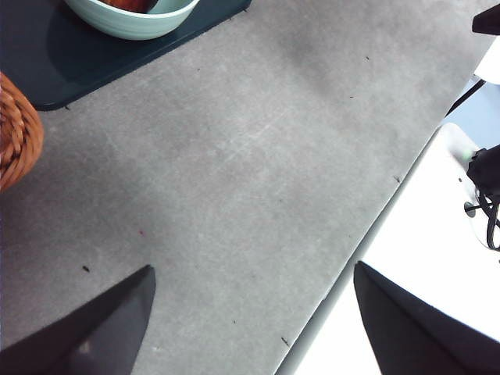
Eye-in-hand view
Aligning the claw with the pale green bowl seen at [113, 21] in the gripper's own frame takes 10 cm to the left and 9 cm up.
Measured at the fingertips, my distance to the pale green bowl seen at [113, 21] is 23 cm.
